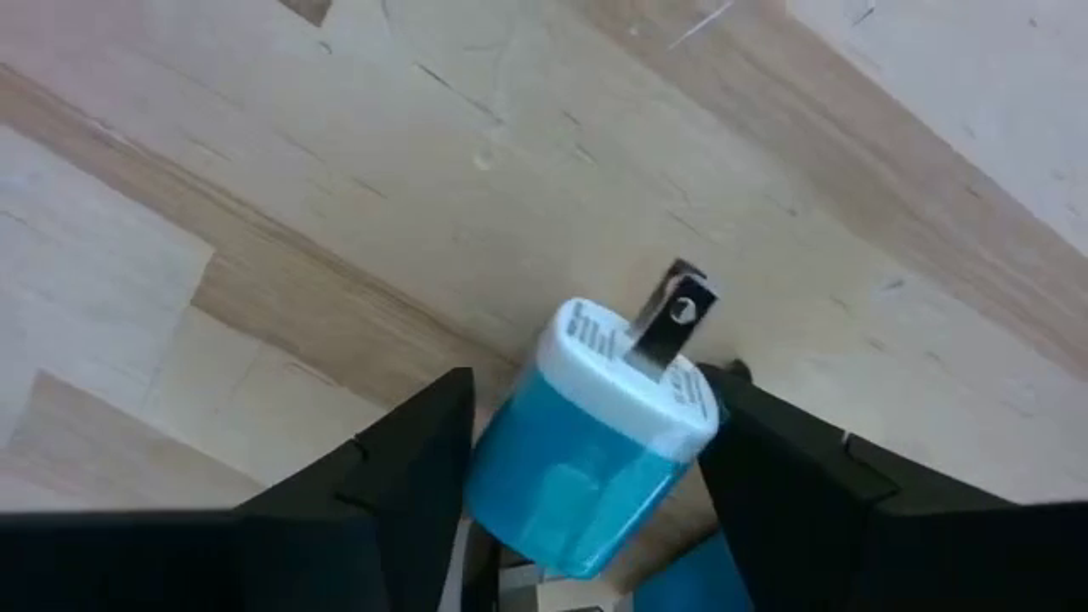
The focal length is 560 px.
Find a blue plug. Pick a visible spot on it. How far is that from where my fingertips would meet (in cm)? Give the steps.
Where the fingertips would meet: pixel (595, 395), depth ≈ 10.9 cm
Blue plug: pixel (587, 432), depth ≈ 7.8 cm
Forward = object depth - fingertip depth = 7.8 - 10.9 = -3.1 cm
Right of the fingertips ≈ -0.4 cm
Down from the fingertips ≈ 0.0 cm
Straight-line distance = √(forward² + right² + down²) = √((-3.1)² + (-0.4)² + 0.0²) = 3.1 cm
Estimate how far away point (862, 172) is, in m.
0.094
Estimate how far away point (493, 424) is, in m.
0.088
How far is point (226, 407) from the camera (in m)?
0.113
